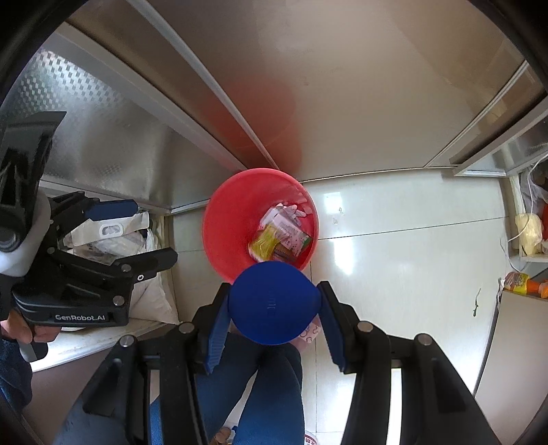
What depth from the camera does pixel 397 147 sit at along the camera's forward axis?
0.328m

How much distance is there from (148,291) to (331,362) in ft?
1.868

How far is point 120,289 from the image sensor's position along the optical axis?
89mm

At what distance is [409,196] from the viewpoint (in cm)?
49.5

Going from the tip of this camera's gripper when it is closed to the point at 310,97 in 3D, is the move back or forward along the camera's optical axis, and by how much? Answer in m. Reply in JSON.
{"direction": "forward", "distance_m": 0.067}

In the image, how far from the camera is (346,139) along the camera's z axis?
0.303 m

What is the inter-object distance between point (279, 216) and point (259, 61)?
37.4 centimetres

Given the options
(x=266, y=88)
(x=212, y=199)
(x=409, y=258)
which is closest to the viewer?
(x=266, y=88)

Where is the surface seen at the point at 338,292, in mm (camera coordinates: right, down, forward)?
(170, 159, 528)

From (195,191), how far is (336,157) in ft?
1.039

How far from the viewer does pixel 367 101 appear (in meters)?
0.199

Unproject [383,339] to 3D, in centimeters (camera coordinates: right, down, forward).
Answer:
(3.9, 3.9, 6.2)

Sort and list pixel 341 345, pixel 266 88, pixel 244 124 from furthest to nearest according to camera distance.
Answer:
pixel 244 124 > pixel 266 88 > pixel 341 345

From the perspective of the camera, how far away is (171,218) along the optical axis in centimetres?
65.4

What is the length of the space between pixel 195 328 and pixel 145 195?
45.5 centimetres

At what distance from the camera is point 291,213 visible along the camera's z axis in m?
0.499

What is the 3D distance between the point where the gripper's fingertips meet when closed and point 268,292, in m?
0.028

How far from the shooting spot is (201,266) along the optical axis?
61.7cm

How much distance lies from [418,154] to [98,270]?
1.709ft

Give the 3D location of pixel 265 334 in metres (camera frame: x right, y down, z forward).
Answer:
(-0.005, 0.050, 0.094)

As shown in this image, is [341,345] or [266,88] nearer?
[341,345]

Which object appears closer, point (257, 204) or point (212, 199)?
point (212, 199)

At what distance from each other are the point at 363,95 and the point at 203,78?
0.575 ft

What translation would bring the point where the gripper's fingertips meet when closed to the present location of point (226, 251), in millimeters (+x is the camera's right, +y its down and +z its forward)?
(-99, 1, 282)

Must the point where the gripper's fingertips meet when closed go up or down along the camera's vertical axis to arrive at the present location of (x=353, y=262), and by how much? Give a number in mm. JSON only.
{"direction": "down", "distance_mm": 40}

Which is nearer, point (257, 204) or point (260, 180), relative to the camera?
point (260, 180)

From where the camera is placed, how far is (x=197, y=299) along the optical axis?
0.615 metres
